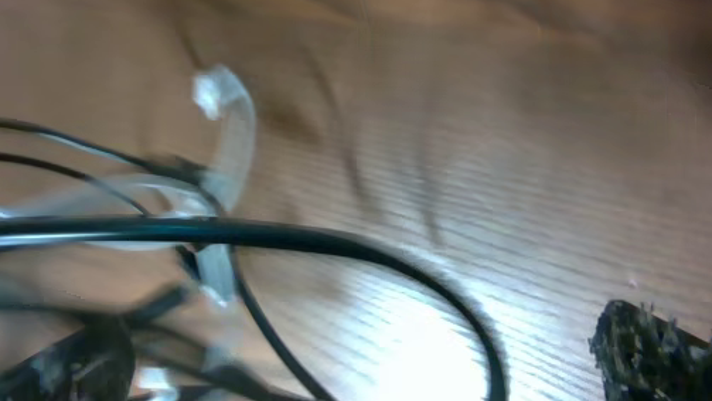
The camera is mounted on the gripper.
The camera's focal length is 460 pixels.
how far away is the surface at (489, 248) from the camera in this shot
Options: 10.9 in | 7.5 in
7.5 in
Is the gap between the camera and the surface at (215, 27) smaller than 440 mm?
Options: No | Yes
Yes
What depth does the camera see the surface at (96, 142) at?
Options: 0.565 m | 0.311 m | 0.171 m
0.311 m
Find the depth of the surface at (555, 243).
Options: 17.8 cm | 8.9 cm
17.8 cm
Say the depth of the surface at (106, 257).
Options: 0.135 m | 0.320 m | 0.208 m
0.320 m
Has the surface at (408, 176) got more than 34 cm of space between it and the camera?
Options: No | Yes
No
